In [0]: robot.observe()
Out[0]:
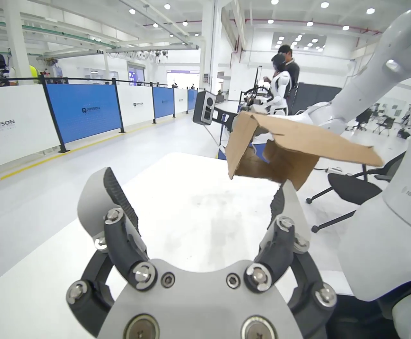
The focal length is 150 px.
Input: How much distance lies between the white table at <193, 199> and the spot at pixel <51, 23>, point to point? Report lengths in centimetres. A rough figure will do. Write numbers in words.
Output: six hundred thirteen centimetres
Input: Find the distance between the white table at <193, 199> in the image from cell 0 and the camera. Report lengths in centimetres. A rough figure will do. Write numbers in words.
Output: fifty-five centimetres
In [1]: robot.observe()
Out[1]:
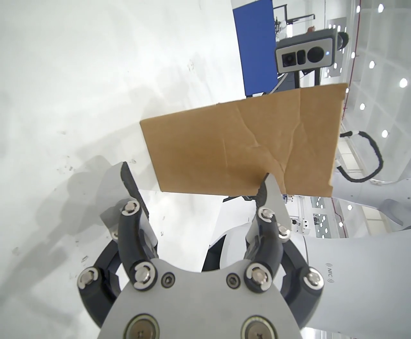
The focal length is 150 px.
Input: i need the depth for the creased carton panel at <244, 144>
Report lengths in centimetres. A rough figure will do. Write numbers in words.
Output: twelve centimetres
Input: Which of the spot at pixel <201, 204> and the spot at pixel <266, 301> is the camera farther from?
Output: the spot at pixel <201, 204>
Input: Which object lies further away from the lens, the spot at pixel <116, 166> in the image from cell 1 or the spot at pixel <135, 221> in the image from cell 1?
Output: the spot at pixel <116, 166> in the image from cell 1
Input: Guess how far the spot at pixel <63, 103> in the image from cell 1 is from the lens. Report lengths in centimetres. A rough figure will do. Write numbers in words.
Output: nine centimetres
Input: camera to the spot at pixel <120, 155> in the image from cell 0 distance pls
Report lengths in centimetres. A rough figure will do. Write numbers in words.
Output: two hundred fifty-one centimetres
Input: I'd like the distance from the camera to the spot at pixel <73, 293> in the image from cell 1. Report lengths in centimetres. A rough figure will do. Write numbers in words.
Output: ten centimetres
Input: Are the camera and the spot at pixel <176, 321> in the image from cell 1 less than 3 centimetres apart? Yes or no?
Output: no
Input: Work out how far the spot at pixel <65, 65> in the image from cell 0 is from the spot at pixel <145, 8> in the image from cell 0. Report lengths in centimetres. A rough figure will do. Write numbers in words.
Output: two hundred eighty-eight centimetres
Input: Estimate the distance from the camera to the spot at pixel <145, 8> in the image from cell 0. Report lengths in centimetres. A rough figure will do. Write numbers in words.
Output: four hundred twelve centimetres
